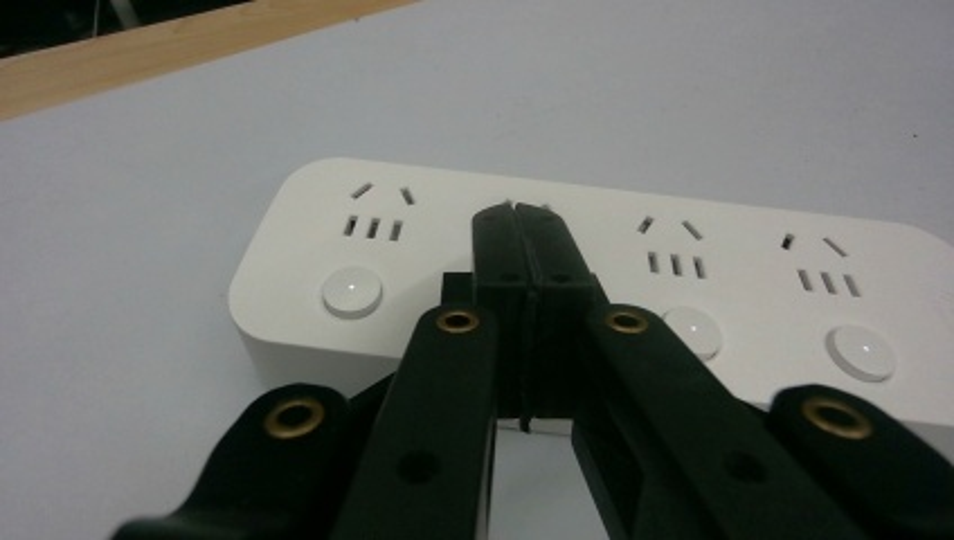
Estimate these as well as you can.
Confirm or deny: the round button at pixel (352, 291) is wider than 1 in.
No

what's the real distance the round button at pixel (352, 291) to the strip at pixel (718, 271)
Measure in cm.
Close to 10.0 cm.

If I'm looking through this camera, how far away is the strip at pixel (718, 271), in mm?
About 136 mm from the camera.

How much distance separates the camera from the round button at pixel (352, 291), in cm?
Close to 12.1 cm.

